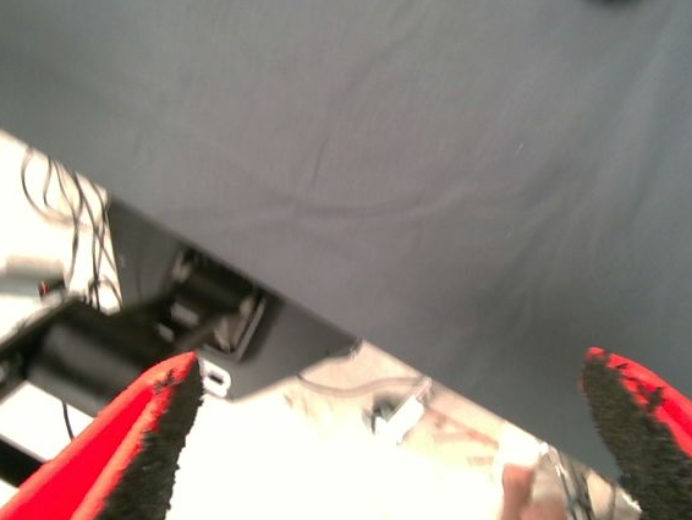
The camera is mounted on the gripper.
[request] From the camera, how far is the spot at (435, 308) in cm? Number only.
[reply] 32.1
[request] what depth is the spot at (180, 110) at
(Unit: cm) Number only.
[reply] 30.5
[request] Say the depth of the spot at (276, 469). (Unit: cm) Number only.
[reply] 144.8
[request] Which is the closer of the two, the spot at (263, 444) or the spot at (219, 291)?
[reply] spot at (219, 291)
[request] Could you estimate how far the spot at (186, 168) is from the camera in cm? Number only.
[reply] 31.7
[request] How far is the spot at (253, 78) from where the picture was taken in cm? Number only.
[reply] 29.1
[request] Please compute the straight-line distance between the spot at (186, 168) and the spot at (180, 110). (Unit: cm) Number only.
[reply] 3.8
